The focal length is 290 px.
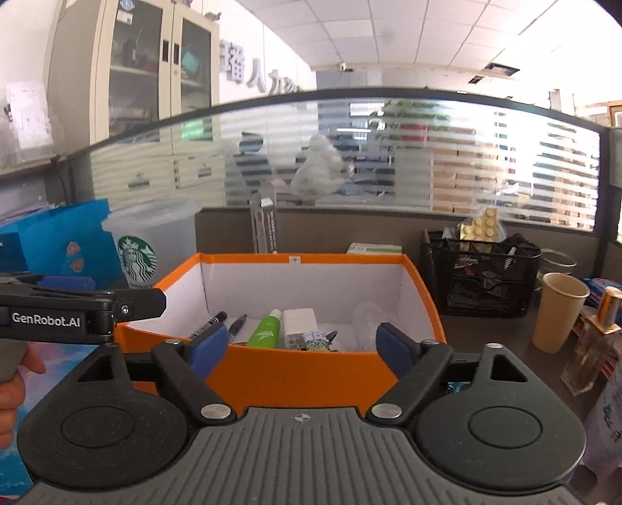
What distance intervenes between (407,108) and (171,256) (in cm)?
44.3

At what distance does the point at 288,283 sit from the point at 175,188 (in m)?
0.41

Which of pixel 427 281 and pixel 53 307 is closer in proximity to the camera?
pixel 53 307

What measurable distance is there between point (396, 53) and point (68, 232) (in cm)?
463.1

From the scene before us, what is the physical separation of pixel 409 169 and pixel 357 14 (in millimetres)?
3136

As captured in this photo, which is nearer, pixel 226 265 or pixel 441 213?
pixel 226 265

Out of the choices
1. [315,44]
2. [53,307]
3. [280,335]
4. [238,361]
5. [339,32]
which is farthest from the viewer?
[315,44]

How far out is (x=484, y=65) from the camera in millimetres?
3137

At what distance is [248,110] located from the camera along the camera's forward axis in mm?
505

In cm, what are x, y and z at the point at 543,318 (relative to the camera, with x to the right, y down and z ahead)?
(32.4, 8.0, 27.8)

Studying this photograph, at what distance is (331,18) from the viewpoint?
7.984 feet

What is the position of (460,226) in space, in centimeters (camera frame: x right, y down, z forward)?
(27.1, -5.3, 43.5)

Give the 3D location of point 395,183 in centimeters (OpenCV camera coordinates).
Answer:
(16.5, -12.9, 47.1)

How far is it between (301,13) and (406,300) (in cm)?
333.1

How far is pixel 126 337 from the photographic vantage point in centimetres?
21.8

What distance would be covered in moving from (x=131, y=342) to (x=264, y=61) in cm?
329.6

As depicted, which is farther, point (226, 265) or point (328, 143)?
point (328, 143)

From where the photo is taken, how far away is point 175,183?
618 mm

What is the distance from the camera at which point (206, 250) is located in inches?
25.02

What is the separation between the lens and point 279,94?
0.48 m

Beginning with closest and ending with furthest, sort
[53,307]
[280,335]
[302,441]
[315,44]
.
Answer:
[302,441]
[53,307]
[280,335]
[315,44]

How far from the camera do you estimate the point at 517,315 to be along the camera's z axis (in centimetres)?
36.4

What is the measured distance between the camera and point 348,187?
1.644 feet
